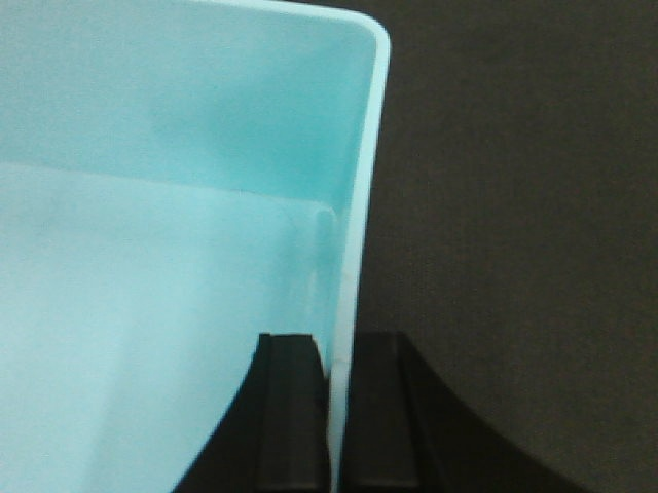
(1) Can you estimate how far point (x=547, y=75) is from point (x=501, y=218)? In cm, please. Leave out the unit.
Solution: 11.5
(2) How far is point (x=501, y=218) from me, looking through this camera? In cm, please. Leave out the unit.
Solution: 30.2
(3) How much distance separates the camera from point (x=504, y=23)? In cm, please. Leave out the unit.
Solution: 36.6
